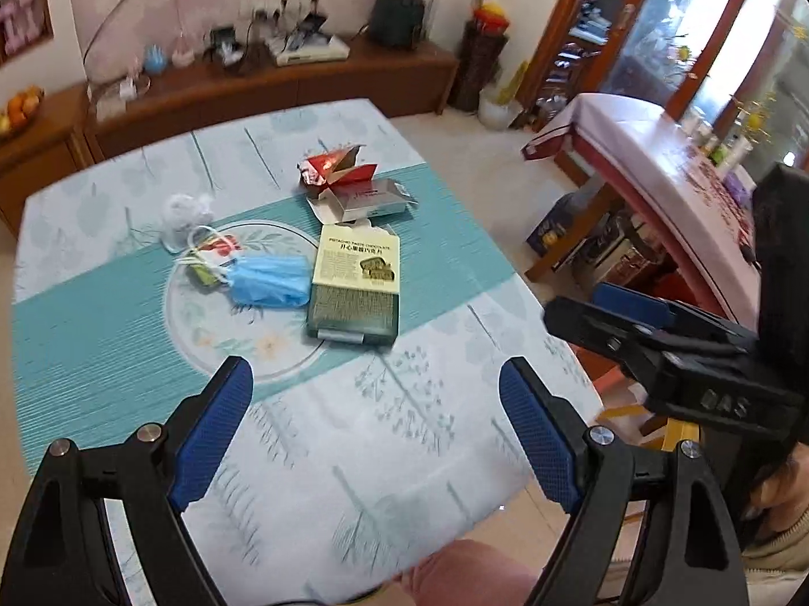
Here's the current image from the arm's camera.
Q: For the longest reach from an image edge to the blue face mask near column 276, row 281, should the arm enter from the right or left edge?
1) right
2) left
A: 1
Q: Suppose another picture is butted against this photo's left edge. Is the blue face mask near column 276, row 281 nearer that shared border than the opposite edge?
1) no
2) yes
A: 2
